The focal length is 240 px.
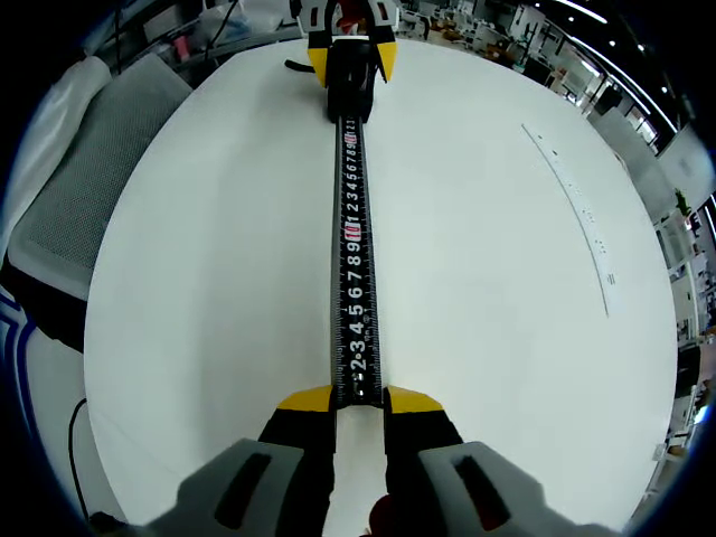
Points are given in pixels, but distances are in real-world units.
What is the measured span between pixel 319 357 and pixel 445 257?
10.9 centimetres

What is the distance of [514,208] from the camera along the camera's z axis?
185 millimetres

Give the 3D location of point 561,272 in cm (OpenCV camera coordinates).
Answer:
(18.8, -0.4, 16.7)

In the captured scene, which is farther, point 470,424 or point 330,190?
point 330,190

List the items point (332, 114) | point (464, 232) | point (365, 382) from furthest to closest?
point (332, 114) > point (464, 232) > point (365, 382)

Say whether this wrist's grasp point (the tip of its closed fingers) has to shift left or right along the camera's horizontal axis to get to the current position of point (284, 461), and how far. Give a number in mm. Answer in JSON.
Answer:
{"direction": "left", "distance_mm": 25}

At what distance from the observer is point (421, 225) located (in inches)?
6.67

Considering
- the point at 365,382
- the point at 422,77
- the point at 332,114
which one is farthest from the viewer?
the point at 422,77

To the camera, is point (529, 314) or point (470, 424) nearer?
point (470, 424)

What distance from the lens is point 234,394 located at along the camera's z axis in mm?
122

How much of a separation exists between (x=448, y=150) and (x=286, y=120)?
0.174 meters

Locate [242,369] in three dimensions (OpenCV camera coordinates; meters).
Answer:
(-0.076, 0.059, 0.127)

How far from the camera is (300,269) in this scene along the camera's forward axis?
15.2 cm

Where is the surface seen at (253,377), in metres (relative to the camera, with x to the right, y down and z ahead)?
(-0.068, 0.063, 0.127)

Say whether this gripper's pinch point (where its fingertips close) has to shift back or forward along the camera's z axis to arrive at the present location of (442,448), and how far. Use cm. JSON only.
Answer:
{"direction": "back", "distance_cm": 7.1}

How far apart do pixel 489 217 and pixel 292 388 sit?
0.651ft

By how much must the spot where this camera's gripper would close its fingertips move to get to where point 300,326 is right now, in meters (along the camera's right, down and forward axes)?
(-0.042, -0.031, 0.015)

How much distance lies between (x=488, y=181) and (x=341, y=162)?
140 millimetres

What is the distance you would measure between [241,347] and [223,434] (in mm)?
65

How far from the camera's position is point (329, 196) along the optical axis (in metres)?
0.173

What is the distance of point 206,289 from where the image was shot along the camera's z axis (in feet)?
0.468

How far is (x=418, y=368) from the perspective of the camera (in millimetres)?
136

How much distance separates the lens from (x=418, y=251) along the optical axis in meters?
0.162

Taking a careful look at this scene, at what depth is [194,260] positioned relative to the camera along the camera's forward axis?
0.149 m

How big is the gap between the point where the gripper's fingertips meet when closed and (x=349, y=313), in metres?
0.043

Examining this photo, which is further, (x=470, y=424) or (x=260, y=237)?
(x=260, y=237)
